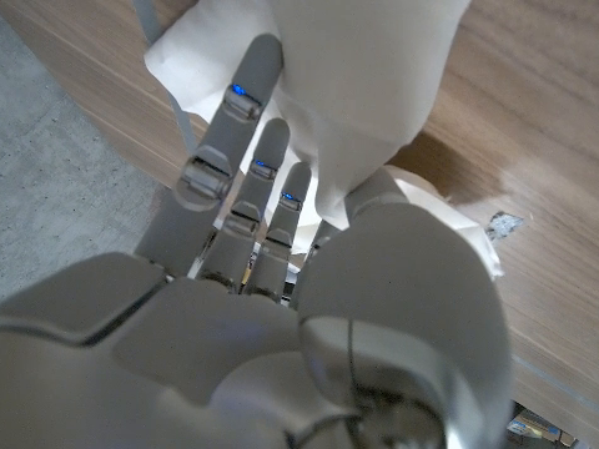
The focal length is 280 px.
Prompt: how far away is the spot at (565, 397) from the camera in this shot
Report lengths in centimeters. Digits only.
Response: 41.6

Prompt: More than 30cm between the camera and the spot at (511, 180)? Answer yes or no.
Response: No.

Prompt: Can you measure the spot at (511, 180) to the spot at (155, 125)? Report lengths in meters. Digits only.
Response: 0.352

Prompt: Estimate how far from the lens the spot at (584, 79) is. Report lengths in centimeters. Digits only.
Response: 9.3

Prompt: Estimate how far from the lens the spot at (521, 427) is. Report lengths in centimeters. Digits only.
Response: 190.5

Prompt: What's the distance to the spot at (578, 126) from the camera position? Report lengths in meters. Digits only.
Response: 0.107

